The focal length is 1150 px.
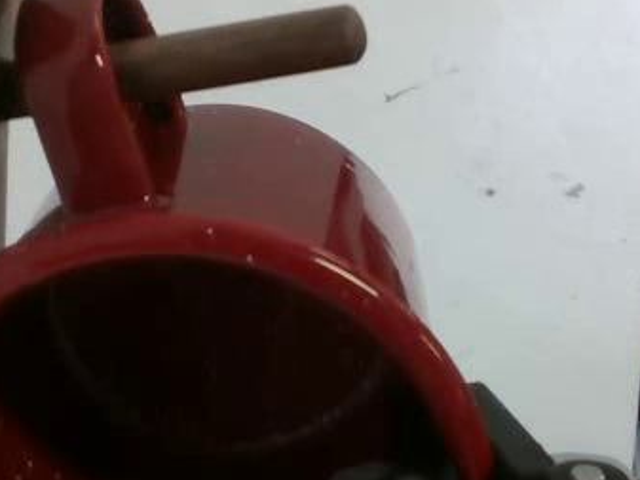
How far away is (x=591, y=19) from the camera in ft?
2.143

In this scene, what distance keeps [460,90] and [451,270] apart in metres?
0.112

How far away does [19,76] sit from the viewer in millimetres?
171

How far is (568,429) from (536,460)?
1.155 feet

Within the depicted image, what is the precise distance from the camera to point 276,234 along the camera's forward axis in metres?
0.150

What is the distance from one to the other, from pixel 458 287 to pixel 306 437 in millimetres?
302

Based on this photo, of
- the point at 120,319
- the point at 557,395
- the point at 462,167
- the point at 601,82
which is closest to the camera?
the point at 120,319

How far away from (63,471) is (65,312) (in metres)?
0.031

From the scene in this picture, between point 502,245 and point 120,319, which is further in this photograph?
point 502,245

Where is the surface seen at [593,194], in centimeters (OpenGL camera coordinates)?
(13.5, 2.2, -58.1)

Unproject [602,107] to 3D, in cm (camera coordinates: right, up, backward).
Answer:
(14.7, 6.9, -61.7)

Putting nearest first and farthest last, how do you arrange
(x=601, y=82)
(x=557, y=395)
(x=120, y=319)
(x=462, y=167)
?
(x=120, y=319) → (x=557, y=395) → (x=462, y=167) → (x=601, y=82)

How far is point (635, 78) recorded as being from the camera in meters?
0.635

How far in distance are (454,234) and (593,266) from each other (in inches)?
2.74

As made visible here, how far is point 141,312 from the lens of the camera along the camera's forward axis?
22.3 cm

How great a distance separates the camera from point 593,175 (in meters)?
0.588

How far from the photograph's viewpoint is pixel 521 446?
0.164 m

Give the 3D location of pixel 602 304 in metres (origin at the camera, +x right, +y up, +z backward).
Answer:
(0.132, -0.030, -0.544)

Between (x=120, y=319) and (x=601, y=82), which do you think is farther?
(x=601, y=82)

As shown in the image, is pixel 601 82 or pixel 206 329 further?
pixel 601 82

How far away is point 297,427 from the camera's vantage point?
23.2 centimetres

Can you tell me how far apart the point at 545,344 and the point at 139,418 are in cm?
32.2

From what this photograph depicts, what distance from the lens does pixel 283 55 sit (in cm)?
18.0
